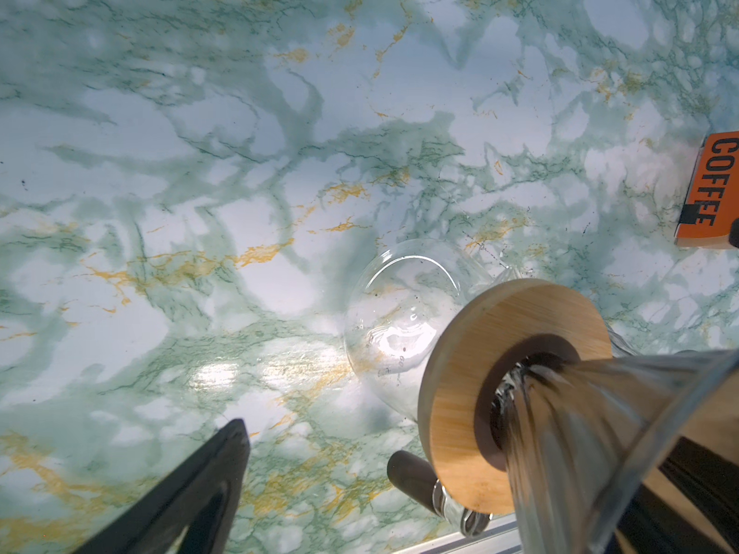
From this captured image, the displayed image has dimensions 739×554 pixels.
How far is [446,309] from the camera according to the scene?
0.256 metres

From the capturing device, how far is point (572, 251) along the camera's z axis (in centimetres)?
28.1

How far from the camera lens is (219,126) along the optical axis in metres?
0.188

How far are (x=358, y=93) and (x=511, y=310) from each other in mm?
166

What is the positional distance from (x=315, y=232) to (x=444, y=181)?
0.104 meters

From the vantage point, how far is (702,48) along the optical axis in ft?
0.914

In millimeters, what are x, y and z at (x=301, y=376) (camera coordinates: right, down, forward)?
(-47, 66, 233)

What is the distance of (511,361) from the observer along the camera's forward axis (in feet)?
0.414

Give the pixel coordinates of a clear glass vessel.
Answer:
(391,326)

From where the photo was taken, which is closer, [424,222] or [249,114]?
[249,114]

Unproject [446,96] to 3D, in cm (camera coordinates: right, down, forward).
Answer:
(5.8, -12.6, 21.9)

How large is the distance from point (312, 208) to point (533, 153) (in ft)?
0.622

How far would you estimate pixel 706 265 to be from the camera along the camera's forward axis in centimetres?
34.6

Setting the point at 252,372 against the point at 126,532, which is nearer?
the point at 126,532

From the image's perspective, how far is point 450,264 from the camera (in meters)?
0.248

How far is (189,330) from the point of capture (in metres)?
0.207

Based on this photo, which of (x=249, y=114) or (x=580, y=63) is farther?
(x=580, y=63)

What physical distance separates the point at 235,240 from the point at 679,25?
450mm
